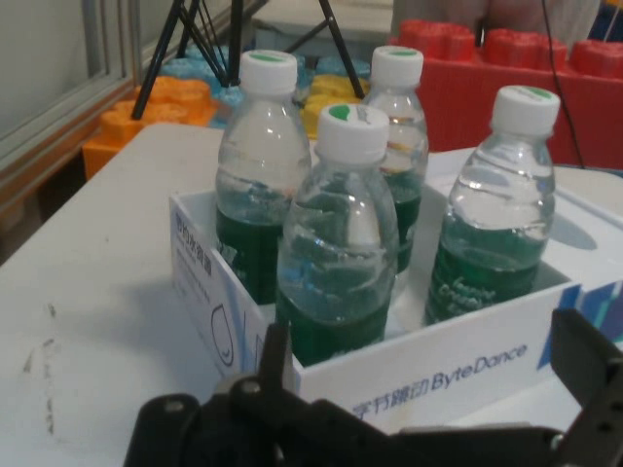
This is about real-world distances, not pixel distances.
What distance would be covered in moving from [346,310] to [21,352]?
0.740 ft

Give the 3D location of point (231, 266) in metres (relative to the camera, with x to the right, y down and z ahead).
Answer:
(-0.051, 0.022, 0.370)

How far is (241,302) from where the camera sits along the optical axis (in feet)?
1.053

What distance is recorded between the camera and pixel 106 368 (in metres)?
0.373

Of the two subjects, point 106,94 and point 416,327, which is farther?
point 106,94

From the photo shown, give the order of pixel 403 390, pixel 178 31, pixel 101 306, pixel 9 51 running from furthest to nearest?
1. pixel 178 31
2. pixel 9 51
3. pixel 101 306
4. pixel 403 390

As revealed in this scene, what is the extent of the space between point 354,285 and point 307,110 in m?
0.802

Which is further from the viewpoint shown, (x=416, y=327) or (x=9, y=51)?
(x=9, y=51)

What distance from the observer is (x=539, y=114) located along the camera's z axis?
0.305m

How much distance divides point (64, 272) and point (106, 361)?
11.0 cm

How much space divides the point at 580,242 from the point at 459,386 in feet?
0.492

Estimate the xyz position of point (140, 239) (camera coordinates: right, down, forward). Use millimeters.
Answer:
(-147, 7, 505)

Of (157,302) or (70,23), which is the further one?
(70,23)

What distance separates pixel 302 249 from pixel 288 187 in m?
0.074

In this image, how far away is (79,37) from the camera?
3.330ft

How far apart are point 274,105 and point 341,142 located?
0.296ft

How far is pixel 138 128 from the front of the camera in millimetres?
899

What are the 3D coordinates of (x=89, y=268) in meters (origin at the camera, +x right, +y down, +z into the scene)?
(-0.175, 0.028, 0.464)

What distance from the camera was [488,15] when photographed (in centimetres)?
104.7

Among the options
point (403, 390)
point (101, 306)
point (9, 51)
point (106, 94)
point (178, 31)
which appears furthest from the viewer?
point (178, 31)

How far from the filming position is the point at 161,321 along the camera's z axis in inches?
16.35

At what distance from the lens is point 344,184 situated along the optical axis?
26.6 centimetres

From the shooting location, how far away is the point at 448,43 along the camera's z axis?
0.943 meters
